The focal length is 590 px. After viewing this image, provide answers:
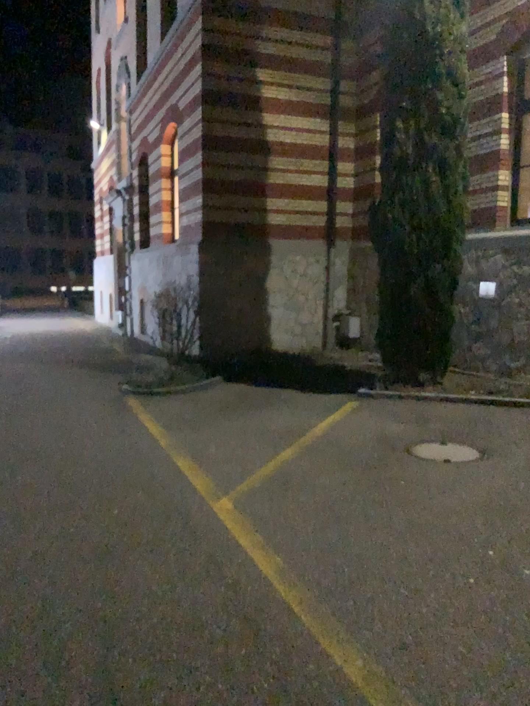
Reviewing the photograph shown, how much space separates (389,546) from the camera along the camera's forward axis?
3.43 m

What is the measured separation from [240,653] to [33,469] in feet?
9.98

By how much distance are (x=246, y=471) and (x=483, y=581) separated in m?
2.20

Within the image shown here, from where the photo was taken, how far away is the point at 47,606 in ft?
9.53

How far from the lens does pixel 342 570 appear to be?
315 centimetres

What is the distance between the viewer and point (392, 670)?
2348mm

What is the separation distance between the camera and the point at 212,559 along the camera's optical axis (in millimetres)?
3320

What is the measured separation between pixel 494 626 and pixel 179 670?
4.54 feet

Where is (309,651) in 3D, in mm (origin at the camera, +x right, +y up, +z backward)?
(190, -1283, -2486)

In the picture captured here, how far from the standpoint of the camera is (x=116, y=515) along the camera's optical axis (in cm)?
401

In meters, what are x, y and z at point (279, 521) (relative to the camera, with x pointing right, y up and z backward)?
(0.10, -1.14, -3.82)

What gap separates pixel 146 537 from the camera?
3658 mm

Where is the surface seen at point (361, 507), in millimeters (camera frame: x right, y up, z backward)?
(666, -1107, -4043)

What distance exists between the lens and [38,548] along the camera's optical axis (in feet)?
11.6

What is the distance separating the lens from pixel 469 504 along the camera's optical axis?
403cm
